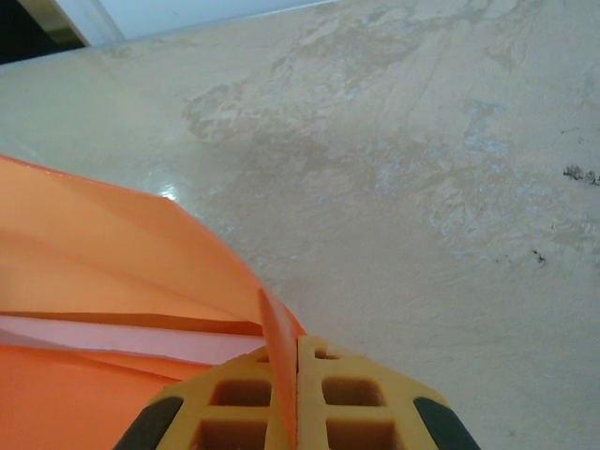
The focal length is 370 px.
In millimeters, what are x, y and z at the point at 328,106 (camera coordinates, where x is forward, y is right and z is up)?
(344, 29, 108)

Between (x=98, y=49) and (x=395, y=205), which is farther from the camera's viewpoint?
(x=98, y=49)

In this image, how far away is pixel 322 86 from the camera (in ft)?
1.178

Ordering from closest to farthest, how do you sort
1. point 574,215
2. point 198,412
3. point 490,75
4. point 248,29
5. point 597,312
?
point 198,412 < point 597,312 < point 574,215 < point 490,75 < point 248,29

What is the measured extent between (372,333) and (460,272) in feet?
0.232

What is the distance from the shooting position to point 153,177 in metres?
0.353

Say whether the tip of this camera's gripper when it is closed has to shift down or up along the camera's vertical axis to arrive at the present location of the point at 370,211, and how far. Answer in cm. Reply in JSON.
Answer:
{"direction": "up", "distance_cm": 4.2}

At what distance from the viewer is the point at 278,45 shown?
0.407 meters

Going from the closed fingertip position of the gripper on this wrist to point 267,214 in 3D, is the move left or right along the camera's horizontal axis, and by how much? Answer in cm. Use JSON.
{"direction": "left", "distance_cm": 2.5}

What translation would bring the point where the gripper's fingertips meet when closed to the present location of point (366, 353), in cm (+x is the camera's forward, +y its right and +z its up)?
(13.8, 4.2, -4.9)

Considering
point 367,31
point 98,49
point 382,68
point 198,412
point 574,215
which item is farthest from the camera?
point 98,49

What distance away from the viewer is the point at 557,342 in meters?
0.210

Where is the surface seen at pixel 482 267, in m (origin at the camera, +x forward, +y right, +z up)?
(0.240, 0.121, -0.029)

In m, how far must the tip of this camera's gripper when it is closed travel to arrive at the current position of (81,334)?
0.141

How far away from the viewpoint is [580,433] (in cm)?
18.9

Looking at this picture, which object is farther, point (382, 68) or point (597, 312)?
point (382, 68)

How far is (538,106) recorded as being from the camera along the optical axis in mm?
290

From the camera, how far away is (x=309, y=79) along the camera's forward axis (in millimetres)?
368

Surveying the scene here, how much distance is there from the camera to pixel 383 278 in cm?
25.2

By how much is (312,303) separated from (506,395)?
0.125 metres

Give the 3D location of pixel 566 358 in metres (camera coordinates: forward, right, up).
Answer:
(0.205, 0.151, -0.076)

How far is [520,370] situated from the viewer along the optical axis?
208 millimetres

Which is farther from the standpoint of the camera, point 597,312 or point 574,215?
point 574,215

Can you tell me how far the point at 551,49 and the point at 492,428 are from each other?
307mm

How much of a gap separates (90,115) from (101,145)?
0.202 feet

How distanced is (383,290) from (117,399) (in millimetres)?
169
